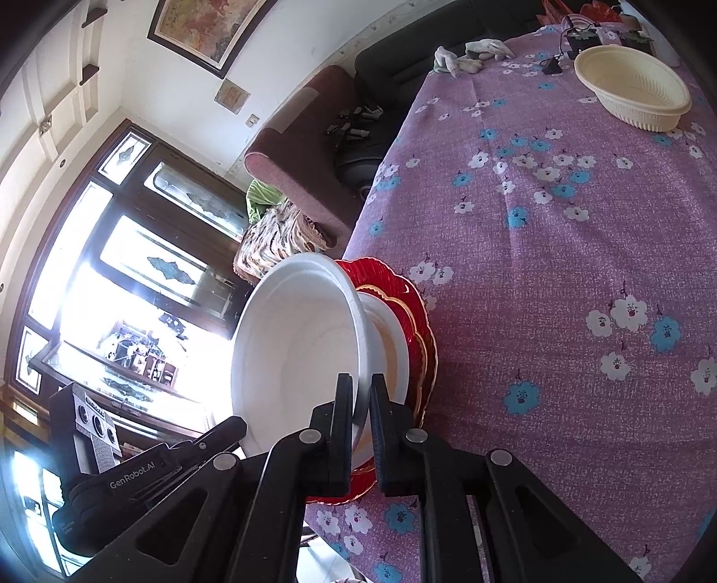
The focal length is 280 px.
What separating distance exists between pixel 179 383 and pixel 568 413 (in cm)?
336.0

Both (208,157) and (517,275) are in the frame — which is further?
(208,157)

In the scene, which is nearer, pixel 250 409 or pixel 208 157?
pixel 250 409

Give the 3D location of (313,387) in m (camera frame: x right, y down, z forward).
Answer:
(-0.030, 0.059, 0.200)

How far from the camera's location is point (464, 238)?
224mm

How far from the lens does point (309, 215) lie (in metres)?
1.43

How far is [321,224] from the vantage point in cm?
146.7

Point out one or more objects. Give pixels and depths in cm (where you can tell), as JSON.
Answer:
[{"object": "cream ribbed plastic bowl", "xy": [636, 90]}, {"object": "purple flowered tabletop", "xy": [559, 268], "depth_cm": 15.0}]

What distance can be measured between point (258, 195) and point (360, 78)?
1.47 metres

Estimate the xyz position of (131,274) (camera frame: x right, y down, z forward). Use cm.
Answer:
(-228.5, -36.5, 214.4)

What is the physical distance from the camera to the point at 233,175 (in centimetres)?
274.5

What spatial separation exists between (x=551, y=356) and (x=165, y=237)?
318.0cm

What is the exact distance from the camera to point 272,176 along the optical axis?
117.2 centimetres

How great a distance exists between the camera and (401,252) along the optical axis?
0.27 m

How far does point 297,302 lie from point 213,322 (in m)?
2.96

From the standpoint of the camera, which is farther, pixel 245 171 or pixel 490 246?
pixel 245 171

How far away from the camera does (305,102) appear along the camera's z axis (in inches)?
44.71

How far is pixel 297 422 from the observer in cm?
19.4
